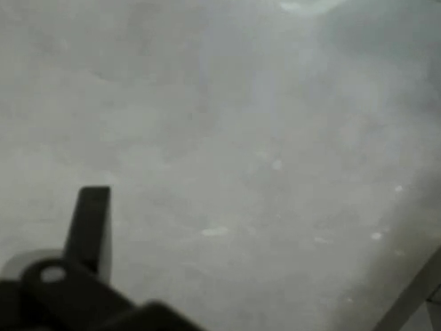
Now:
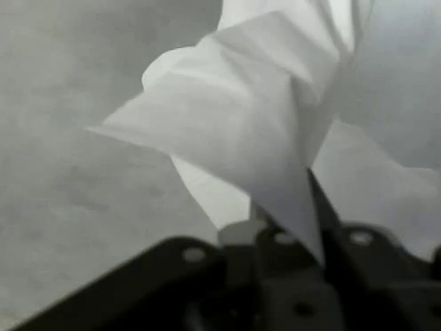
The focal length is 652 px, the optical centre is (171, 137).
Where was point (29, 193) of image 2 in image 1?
out of view
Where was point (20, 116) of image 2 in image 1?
out of view
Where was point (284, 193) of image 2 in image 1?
on the gripper
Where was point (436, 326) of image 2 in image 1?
on the gripper
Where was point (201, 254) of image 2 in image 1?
on the gripper
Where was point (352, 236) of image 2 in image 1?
on the gripper
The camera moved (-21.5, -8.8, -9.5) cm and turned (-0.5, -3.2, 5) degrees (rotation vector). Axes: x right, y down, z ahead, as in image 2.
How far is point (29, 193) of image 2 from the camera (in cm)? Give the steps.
In image 1: out of view, so can't triangulate
Depth ≈ 60.6 cm
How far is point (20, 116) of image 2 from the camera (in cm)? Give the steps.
In image 1: out of view, so can't triangulate
Depth ≈ 54.7 cm
